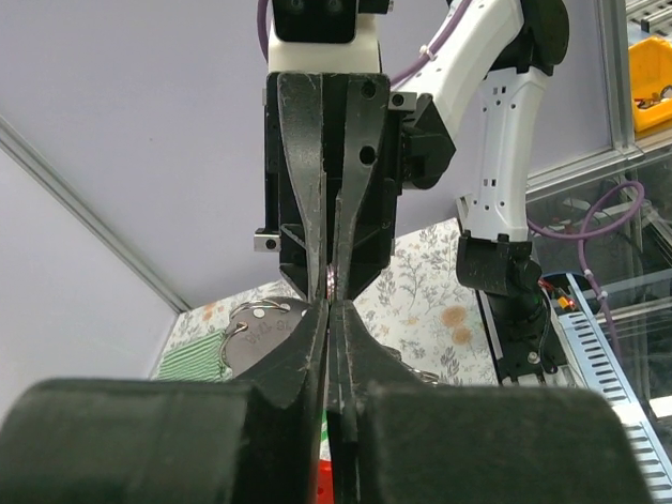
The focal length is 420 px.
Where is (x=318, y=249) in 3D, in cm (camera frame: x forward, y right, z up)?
(16.3, -0.7, 0.1)

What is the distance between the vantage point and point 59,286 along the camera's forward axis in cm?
81.5

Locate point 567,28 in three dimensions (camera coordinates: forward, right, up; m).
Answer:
(0.445, 0.250, 0.241)

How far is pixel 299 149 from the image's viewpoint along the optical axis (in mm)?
187

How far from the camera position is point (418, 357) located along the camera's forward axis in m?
0.60

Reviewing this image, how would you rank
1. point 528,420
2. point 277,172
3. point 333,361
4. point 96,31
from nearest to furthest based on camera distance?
1. point 528,420
2. point 333,361
3. point 277,172
4. point 96,31

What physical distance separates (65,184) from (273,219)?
2.774ft

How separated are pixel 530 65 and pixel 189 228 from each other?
0.74 m

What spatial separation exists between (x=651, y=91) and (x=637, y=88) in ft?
0.08

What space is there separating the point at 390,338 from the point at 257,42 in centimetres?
52.4

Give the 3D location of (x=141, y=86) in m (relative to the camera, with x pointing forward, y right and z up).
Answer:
(0.734, -0.343, 0.293)

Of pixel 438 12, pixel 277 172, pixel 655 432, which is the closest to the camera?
pixel 277 172

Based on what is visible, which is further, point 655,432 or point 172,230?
point 172,230

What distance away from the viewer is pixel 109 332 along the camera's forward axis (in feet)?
2.90

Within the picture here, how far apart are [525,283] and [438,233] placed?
0.32 m

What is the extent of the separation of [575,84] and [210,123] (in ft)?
2.07

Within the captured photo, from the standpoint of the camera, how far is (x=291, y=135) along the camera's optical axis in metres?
0.19

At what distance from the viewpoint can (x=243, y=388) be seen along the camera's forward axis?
33 mm

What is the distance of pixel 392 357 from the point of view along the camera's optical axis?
0.09 m

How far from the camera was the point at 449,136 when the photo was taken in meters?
0.34

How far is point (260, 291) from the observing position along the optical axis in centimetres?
94.2

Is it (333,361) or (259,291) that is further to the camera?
(259,291)
